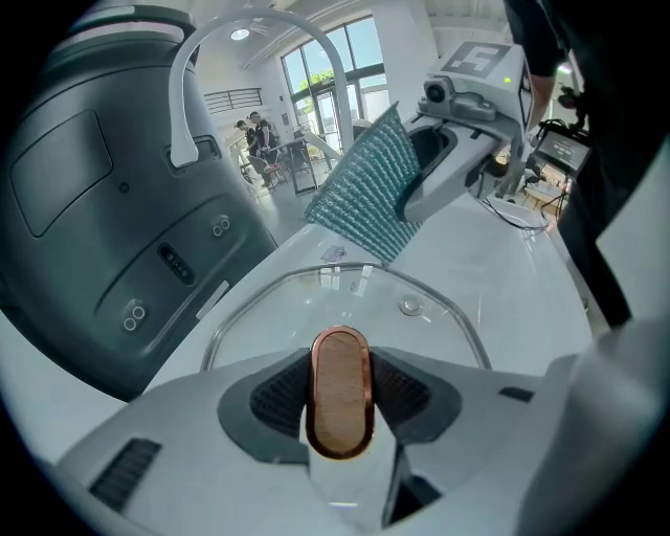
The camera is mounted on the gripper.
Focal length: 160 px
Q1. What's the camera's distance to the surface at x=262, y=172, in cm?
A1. 263

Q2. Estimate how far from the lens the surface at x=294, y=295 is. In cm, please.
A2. 21

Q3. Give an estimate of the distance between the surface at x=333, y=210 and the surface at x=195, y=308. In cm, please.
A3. 34

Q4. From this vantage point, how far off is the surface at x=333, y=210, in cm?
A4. 10

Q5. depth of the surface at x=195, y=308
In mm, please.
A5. 243

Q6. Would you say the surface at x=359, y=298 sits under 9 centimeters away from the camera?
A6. No

